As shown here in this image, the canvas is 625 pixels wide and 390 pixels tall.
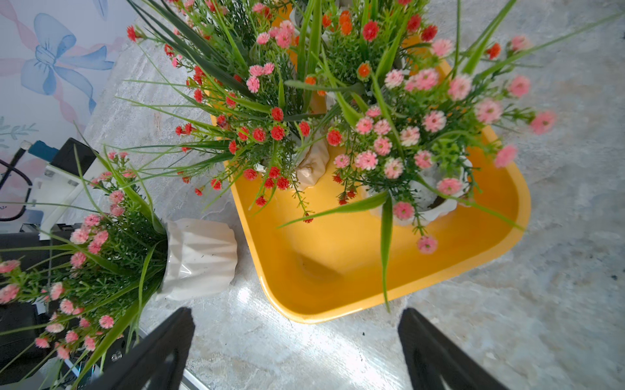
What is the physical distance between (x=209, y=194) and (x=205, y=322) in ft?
0.600

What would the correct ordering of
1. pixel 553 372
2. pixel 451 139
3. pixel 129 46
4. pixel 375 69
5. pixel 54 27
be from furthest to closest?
pixel 129 46, pixel 54 27, pixel 553 372, pixel 375 69, pixel 451 139

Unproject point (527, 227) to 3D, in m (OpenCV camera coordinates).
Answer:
(0.251, 0.033, 0.240)

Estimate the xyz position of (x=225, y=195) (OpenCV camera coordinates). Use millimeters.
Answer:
(-119, 0, 356)

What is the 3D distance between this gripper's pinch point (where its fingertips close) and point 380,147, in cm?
10.2

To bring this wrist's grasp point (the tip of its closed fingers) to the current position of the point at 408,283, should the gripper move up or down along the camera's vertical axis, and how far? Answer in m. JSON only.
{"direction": "down", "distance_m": 0.022}

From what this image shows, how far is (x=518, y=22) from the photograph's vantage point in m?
0.278

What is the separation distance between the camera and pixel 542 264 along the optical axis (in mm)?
231

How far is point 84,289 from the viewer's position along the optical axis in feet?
0.638

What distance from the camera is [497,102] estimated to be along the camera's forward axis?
0.387ft

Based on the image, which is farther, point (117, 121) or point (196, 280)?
point (117, 121)

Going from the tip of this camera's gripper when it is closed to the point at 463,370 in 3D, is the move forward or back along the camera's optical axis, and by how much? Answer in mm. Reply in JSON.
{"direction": "back", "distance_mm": 34}

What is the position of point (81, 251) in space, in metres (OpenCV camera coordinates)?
(-0.204, 0.049, 0.205)

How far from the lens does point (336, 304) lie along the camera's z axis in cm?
22.4

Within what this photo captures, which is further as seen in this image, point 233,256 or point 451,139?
point 233,256

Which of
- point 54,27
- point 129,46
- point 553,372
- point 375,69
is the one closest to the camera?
point 375,69

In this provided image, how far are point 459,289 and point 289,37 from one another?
0.293 metres

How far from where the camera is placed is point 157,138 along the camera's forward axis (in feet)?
1.385

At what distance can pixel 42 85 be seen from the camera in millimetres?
451

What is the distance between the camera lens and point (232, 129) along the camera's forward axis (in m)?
0.191

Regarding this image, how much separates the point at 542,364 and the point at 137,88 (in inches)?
28.91

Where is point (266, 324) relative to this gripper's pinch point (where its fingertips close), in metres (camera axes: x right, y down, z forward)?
(-0.046, 0.115, 0.205)

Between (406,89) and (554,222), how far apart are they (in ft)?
0.807

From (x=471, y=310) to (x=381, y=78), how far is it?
0.825 ft

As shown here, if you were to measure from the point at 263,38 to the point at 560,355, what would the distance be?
1.276ft

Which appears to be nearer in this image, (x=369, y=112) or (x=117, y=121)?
(x=369, y=112)

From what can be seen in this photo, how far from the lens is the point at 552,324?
0.726 ft
